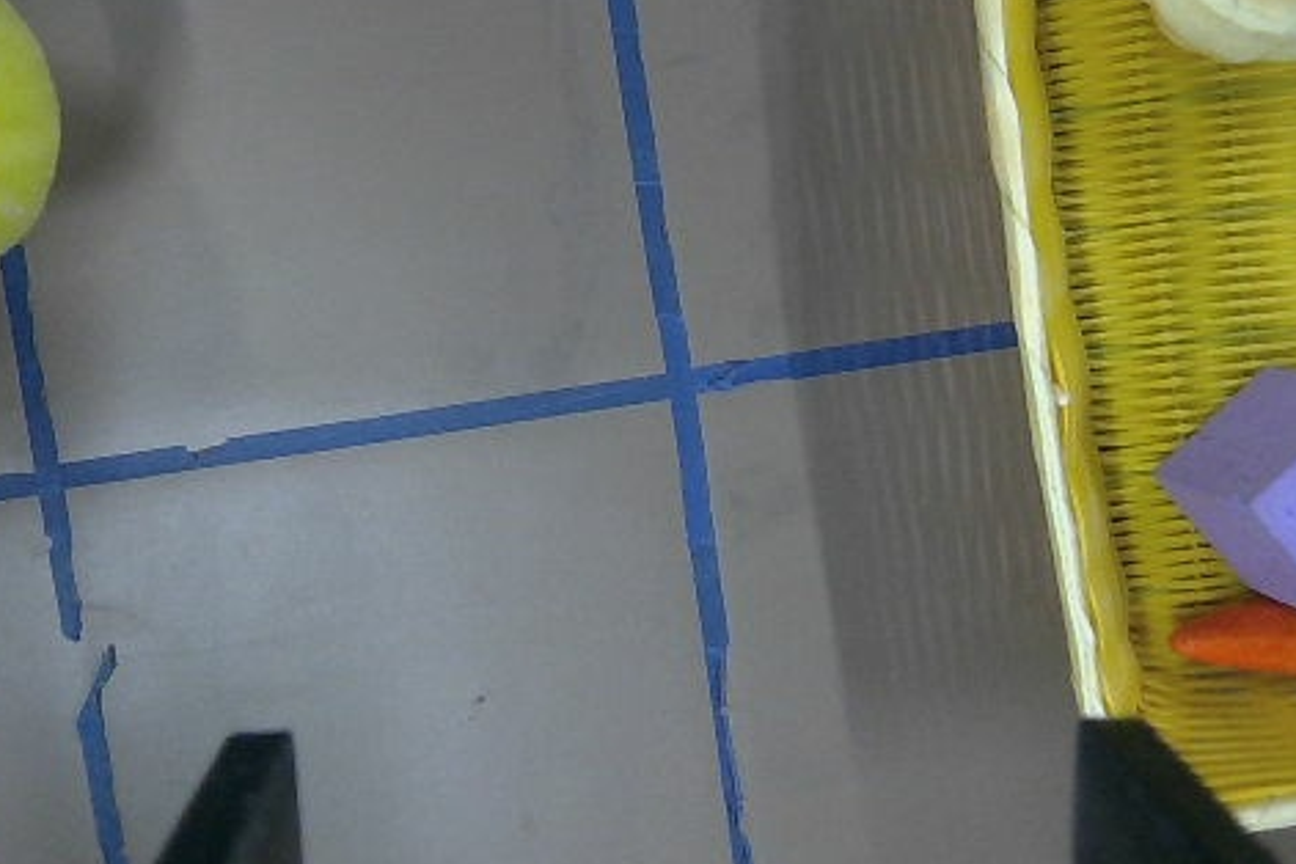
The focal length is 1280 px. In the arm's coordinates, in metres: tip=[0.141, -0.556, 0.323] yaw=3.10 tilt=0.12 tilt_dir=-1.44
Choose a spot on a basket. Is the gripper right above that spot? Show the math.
Basket: pixel (1217, 224)
Where the gripper would land: (642, 457)
Gap right in the image ≈ 0.211 m
Gap up in the image ≈ 0.082 m
Image right, in the arm's axes = (cos(yaw), sin(yaw)) = (cos(3.10), sin(3.10)) = (-0.999, 0.042)
Image up, in the arm's axes = (-sin(yaw), cos(yaw)) = (-0.042, -0.999)
Move = gap right × image right + gap up × image up = 0.211 × (-0.999, 0.042) + 0.082 × (-0.042, -0.999) = (-0.214, -0.073) m
New position = tip + move = (0.141, -0.556) + (-0.214, -0.073) = (-0.073, -0.629) m
Length of the move = √((-0.214)² + (-0.073)²) = 0.226 m
Lined up (within 0.02 m)? 0.226 ≥ 0.02, so no
